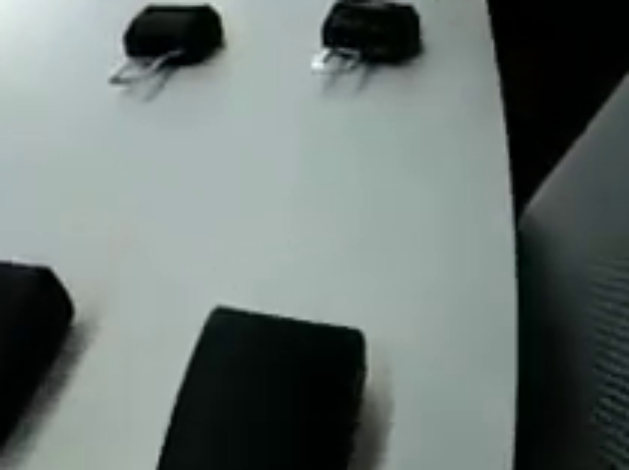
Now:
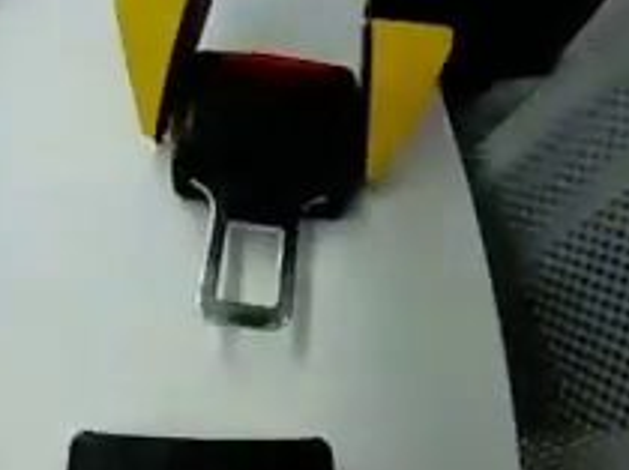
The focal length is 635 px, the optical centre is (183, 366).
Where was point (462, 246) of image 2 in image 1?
[501, 263]
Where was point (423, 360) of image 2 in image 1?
[456, 329]
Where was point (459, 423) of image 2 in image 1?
[475, 371]
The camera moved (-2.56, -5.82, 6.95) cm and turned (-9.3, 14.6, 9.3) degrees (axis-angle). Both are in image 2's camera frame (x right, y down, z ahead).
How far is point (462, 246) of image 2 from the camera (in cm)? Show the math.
Match in image 1: (501, 263)
Lens distortion: too large to triangulate
Depth by eye ≈ 16.6 cm
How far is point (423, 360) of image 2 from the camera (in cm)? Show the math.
Match in image 1: (456, 329)
Lens distortion: too large to triangulate
Depth by eye ≈ 15.3 cm
